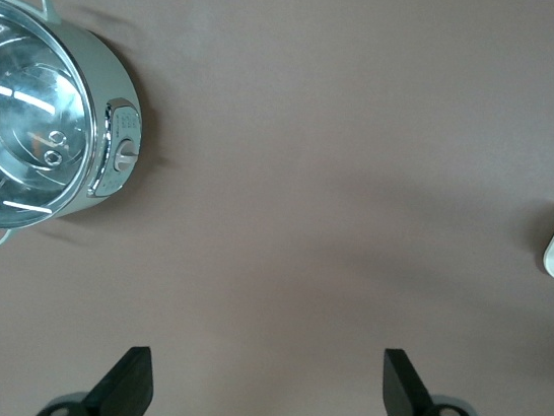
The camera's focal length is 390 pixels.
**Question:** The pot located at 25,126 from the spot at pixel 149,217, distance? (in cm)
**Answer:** 19.2 cm

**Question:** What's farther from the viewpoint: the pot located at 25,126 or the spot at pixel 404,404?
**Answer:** the pot located at 25,126

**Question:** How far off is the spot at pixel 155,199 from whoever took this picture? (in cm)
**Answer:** 57.7 cm

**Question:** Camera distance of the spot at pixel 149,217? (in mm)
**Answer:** 584 mm

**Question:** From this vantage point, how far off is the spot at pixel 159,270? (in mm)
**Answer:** 601 mm

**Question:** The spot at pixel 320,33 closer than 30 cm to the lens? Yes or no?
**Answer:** no

